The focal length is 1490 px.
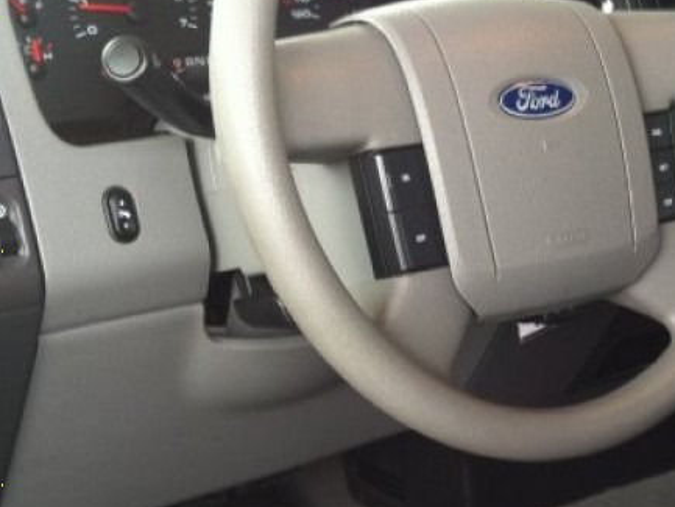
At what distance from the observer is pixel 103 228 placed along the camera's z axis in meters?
1.34

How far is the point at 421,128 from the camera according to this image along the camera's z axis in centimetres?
112

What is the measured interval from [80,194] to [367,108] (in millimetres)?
330

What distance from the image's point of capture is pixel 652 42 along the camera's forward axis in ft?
4.13

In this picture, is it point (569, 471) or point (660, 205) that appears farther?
point (569, 471)

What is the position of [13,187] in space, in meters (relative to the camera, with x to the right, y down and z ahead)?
(-0.27, -0.05, 1.30)

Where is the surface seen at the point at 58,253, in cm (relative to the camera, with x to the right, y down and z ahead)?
(-24, 0, 132)

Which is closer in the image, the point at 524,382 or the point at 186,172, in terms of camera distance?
the point at 186,172

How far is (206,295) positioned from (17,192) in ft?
0.74

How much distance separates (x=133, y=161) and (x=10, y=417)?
0.26 meters

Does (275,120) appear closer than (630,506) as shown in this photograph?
Yes

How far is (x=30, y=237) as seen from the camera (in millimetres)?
1306

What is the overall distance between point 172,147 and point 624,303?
17.0 inches

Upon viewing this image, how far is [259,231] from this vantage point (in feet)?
3.45

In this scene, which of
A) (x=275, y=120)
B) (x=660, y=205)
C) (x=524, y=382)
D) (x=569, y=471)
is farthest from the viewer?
(x=569, y=471)

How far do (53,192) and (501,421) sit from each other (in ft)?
1.51

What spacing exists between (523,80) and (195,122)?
27cm

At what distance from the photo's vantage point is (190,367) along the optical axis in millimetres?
1478

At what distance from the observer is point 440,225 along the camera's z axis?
3.71 feet

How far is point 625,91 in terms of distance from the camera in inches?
47.9

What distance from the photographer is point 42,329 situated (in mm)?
1339

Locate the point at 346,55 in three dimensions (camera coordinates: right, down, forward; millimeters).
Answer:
(8, -147, 1123)

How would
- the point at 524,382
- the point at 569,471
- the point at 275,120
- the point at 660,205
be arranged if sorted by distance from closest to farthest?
the point at 275,120 < the point at 660,205 < the point at 524,382 < the point at 569,471
